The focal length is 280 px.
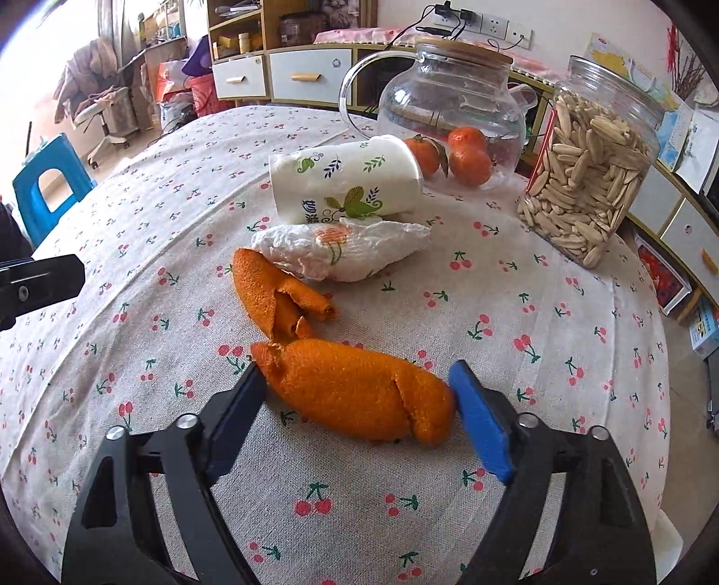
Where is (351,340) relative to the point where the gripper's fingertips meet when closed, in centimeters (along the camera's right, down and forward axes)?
(-0.5, -1.4, 0.2)

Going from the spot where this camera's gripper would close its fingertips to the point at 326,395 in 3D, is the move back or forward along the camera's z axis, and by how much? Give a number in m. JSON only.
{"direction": "back", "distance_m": 0.034}

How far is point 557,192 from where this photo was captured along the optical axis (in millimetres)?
152

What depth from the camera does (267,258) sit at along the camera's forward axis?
0.135m

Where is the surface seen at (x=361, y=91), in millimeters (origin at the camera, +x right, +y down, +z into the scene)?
(6, -622, 688)

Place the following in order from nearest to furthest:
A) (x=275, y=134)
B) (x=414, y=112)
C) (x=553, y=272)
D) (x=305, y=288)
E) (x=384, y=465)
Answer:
1. (x=384, y=465)
2. (x=305, y=288)
3. (x=553, y=272)
4. (x=414, y=112)
5. (x=275, y=134)

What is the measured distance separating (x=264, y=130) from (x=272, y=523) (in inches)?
14.57

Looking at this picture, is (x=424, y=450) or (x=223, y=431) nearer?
(x=223, y=431)

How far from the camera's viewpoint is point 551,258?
0.167m

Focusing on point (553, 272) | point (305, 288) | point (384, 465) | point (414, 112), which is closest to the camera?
point (384, 465)

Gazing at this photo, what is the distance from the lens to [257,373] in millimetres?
100

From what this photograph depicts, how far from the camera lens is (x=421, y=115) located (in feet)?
0.595

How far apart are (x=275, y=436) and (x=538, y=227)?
0.737ft

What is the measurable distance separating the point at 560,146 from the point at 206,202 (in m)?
0.270

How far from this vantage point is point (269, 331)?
0.390 feet

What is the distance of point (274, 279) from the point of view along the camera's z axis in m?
0.130

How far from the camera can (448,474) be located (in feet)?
0.304

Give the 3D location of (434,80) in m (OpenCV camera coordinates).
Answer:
(0.057, -0.161, 0.158)

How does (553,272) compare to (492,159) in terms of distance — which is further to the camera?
(492,159)

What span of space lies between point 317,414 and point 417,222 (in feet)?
0.454

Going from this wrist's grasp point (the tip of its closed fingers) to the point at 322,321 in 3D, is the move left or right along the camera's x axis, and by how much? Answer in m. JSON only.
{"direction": "left", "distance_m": 0.020}

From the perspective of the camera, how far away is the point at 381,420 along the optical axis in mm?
93

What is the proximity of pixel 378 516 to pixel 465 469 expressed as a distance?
41 mm

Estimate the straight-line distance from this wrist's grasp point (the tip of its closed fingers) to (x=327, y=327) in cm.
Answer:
2.7

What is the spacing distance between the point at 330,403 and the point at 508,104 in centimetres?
23.7

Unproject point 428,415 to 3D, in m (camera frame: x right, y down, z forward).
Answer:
(0.025, 0.044, 0.093)
